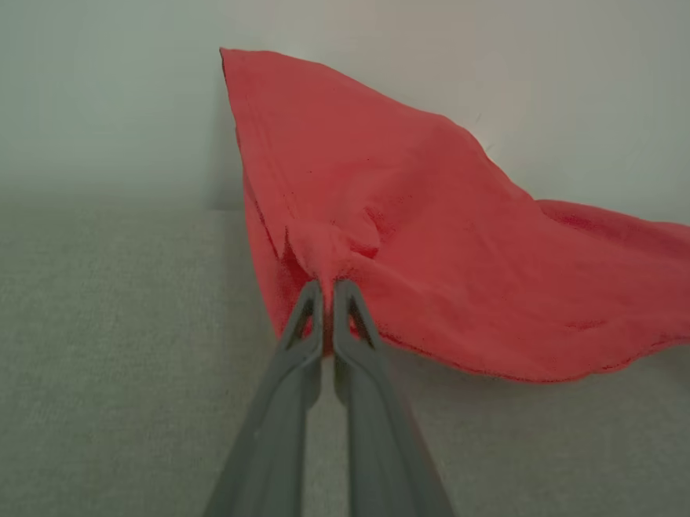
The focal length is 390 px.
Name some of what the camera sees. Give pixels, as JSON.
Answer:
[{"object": "pale wall", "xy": [18, 81]}]

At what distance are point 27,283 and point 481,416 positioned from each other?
23.1 centimetres

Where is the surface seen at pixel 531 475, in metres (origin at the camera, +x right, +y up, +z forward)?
(0.081, -0.095, 0.170)

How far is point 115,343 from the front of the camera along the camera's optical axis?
16.9 centimetres

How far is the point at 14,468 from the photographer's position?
0.130 metres

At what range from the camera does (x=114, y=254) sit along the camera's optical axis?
0.204 metres

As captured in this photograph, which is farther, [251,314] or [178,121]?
[178,121]

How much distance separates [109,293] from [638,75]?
0.486 m

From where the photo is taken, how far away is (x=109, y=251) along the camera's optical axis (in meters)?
0.205

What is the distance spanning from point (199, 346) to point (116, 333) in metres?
0.039

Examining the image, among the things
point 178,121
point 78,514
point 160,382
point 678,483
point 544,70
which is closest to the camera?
point 78,514

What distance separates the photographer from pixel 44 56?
0.249 metres

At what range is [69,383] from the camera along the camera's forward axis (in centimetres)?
15.4

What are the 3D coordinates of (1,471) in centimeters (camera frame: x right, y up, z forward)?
(-12.5, -7.8, 12.8)

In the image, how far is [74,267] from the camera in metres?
0.192

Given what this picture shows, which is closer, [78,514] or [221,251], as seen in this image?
[78,514]

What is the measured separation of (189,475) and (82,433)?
0.046 metres

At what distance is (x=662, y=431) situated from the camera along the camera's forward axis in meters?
0.201
